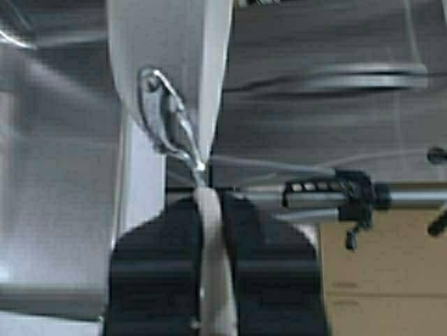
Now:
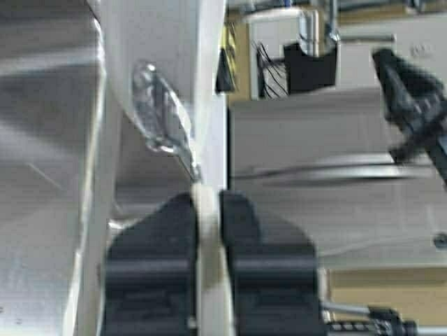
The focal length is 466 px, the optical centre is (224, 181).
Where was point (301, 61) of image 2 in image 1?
out of view
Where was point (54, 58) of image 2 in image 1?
out of view
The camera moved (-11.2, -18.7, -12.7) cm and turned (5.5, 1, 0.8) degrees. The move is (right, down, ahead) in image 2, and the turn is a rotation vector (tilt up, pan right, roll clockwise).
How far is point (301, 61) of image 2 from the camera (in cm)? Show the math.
Same point in image 1: out of view, so can't triangulate
Depth by eye ≈ 284.3 cm
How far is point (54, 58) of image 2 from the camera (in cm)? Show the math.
Same point in image 1: out of view, so can't triangulate
Depth by eye ≈ 38.7 cm
